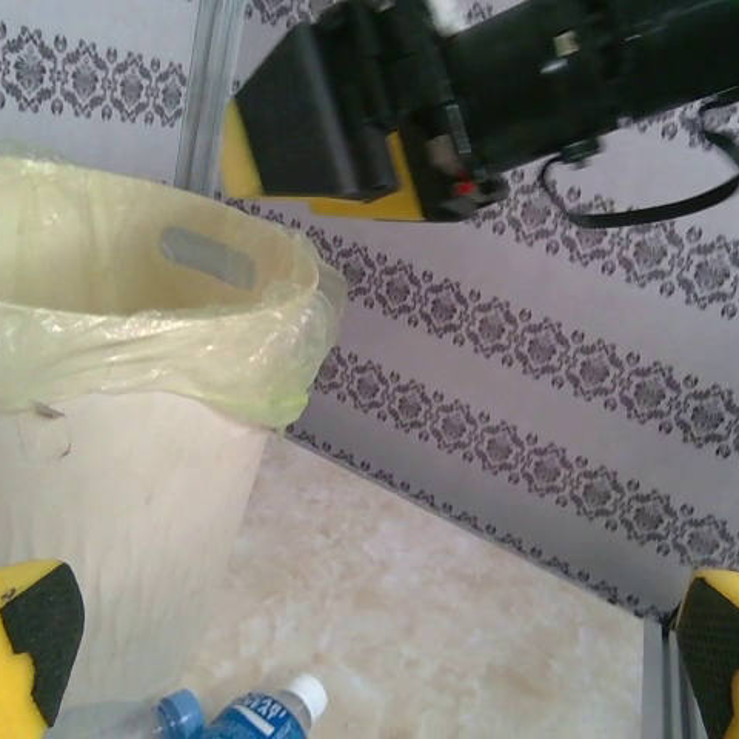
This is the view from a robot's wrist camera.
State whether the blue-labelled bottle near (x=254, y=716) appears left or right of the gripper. With respect to the fingers, the blue-labelled bottle near (x=254, y=716) is located on the left.
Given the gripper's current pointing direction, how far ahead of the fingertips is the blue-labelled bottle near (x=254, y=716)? The forward distance from the fingertips along the tool axis to the blue-labelled bottle near (x=254, y=716) is 15.8 centimetres.
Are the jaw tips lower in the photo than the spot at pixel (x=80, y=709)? No.
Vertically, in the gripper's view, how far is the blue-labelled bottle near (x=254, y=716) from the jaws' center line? The vertical component of the blue-labelled bottle near (x=254, y=716)'s offset from the gripper axis, in the wrist image, is 26.1 centimetres down.
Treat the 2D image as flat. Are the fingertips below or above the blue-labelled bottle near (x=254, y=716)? In the 2D image, the fingertips are above the blue-labelled bottle near (x=254, y=716).
